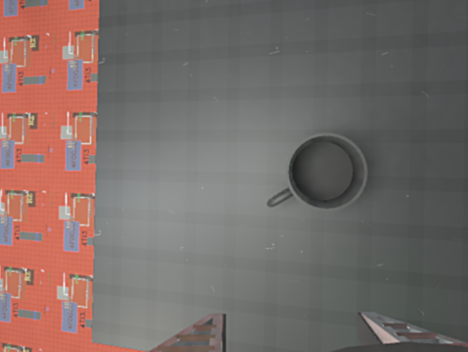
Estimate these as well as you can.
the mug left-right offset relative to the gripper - 11.0 cm right
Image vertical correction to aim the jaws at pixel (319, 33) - up
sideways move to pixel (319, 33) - 10.6 cm right
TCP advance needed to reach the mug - 34.6 cm
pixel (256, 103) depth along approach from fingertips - 38.0 cm
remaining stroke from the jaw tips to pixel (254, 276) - 36.0 cm
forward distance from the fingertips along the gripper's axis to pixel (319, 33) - 36.7 cm
